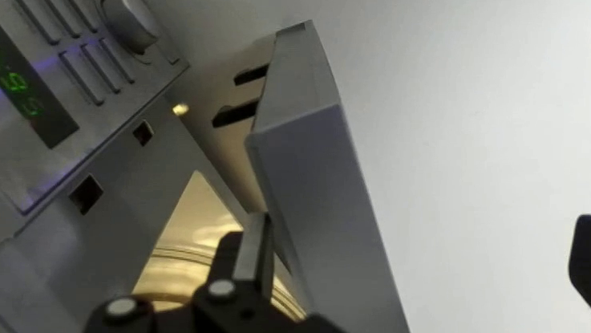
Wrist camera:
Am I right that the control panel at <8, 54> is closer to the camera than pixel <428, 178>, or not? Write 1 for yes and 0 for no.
1
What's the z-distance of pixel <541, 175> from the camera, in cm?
41.3 centimetres
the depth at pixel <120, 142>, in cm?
28.3 centimetres
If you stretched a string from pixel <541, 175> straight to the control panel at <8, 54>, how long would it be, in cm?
36.8 centimetres
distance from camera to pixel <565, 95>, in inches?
15.5 inches
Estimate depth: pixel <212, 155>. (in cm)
40.5 centimetres
